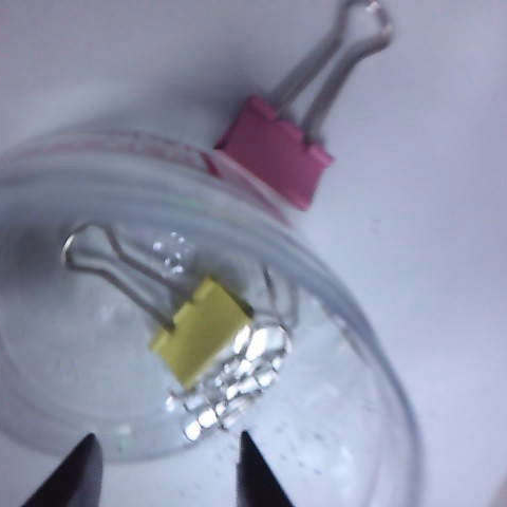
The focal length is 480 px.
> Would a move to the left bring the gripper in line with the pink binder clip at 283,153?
No
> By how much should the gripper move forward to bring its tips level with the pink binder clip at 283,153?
Still 4.9 cm.
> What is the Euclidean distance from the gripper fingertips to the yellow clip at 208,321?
Something like 3.7 cm.
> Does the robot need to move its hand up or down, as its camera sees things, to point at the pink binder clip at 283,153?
Up, in its own frame.
